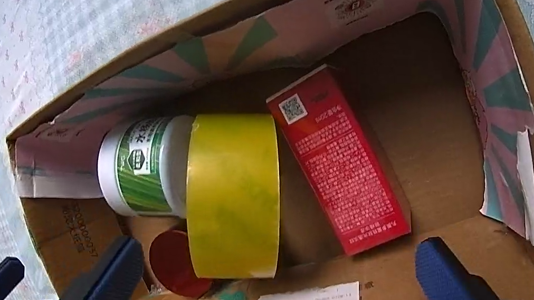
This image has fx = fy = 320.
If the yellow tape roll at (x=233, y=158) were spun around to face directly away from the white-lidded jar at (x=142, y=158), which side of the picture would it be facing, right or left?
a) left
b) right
b
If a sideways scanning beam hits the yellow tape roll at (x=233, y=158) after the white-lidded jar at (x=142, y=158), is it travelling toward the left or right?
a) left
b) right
b
